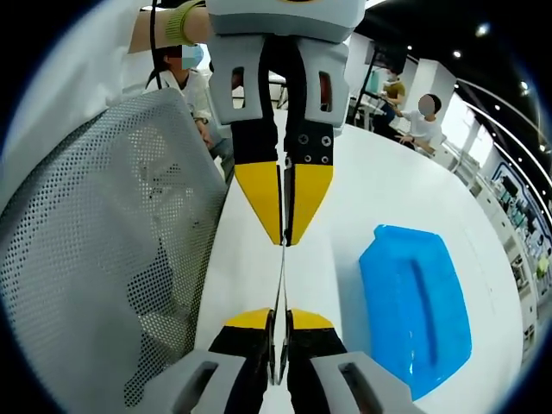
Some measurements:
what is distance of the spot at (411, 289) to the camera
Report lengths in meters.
Somewhere near 0.168 meters.
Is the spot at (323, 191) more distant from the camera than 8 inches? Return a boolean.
false
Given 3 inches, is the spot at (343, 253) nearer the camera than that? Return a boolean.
false
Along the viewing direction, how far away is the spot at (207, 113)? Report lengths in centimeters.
Approximately 75.4 centimeters.
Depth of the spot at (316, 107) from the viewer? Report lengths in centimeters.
It's roughly 7.9 centimeters from the lens.
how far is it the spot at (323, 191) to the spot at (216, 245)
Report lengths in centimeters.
roughly 12.8 centimeters
